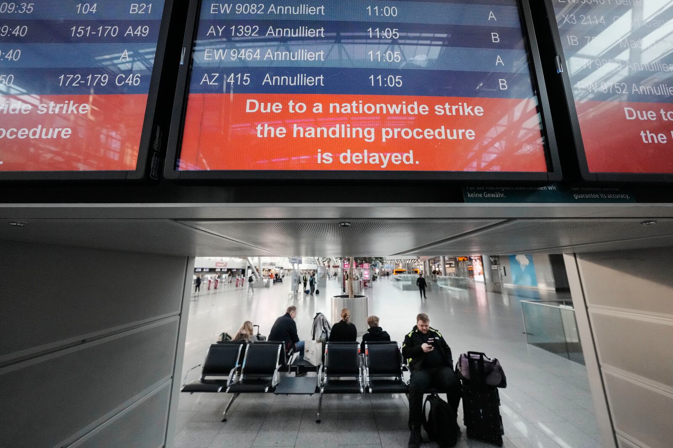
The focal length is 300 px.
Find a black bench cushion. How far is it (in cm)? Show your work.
Location: (251, 386)
Opposite edges: (227, 389), (271, 383)
Size in the image = sqrt((271 - 227)^2 + (389 - 383)^2) = 44 px
Real size: about 41.4 cm
Distance = focal length * real size / size in the image = 300 * 41.4 / 44 = 282.3 cm
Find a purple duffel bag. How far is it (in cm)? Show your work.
Location: (480, 369)
Opposite edges: (458, 360), (506, 378)
Size in the image = sqrt((506 - 458)^2 + (378 - 360)^2) = 51 px
Real size: about 44.4 cm
Distance = focal length * real size / size in the image = 300 * 44.4 / 51 = 261.2 cm
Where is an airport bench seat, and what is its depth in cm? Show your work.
Location: (340, 371)
Opposite edges: (319, 423), (351, 342)
Size in the image = sqrt((351 - 319)^2 + (423 - 342)^2) = 87 px
Real size: about 87.1 cm
Distance = focal length * real size / size in the image = 300 * 87.1 / 87 = 300.3 cm
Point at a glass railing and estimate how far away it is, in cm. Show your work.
Location: (552, 328)
Opposite edges: (525, 300), (584, 362)
Size in the image = sqrt((584 - 525)^2 + (362 - 300)^2) = 86 px
Real size: about 129.2 cm
Distance = focal length * real size / size in the image = 300 * 129.2 / 86 = 450.7 cm
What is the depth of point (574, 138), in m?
1.12
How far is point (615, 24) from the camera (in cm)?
123.7
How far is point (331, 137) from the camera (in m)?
1.09
